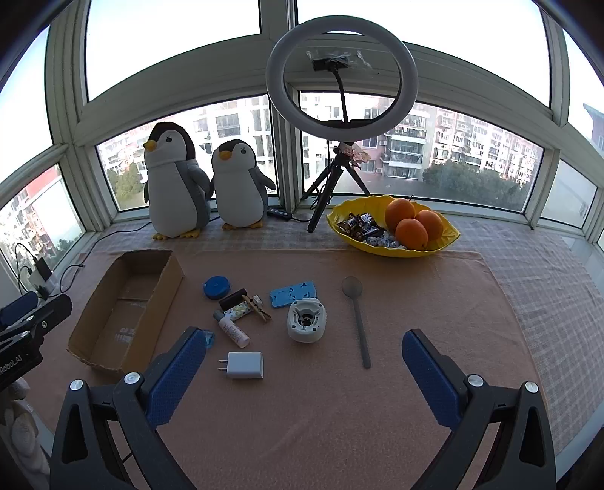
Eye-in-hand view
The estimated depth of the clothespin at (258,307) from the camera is 36.2 centimeters.
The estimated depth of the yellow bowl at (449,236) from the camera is 45.5 centimeters.
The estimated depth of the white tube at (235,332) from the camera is 32.4 centimeters.
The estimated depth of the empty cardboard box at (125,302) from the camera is 38.3 centimeters.
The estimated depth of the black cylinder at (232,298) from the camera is 38.2 centimeters.
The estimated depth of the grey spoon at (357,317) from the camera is 35.6 centimeters.
